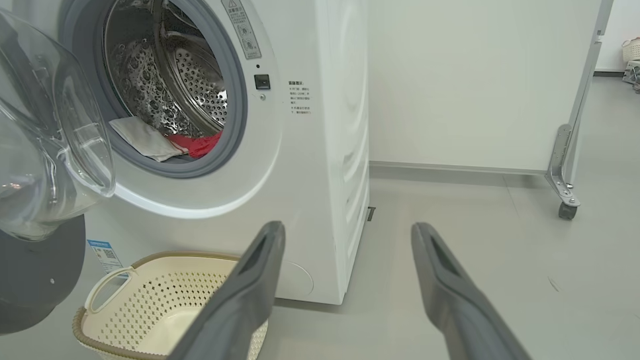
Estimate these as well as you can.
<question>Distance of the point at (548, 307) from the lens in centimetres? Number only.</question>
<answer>56.2</answer>
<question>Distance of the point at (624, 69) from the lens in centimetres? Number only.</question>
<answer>236.4</answer>
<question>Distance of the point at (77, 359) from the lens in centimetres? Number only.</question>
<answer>58.1</answer>
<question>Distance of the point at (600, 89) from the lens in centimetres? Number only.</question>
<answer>213.4</answer>
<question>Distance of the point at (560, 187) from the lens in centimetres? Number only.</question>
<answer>89.5</answer>
